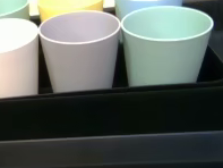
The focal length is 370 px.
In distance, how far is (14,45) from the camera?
37.1 cm

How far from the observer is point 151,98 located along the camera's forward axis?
34.4cm

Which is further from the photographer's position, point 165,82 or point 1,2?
point 1,2

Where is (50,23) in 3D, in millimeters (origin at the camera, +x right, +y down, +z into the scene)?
(-63, -63, 380)

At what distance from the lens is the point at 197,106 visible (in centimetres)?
35.4

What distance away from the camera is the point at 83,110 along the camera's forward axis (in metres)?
0.34

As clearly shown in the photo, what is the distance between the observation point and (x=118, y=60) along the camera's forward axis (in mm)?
385

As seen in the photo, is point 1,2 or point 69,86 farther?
point 1,2

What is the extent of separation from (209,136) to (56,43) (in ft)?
0.54

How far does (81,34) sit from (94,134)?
107 millimetres

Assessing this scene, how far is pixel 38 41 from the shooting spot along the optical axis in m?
0.36

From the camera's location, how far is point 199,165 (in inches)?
11.07

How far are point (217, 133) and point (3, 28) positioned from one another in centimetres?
23.1

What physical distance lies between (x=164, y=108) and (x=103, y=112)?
5.4 cm

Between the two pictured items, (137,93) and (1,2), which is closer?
(137,93)

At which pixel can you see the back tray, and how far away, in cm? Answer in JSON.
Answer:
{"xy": [217, 73], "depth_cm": 38.8}

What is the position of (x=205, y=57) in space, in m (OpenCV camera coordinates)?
(0.091, -0.026, 0.406)

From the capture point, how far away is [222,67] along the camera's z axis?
1.258 feet
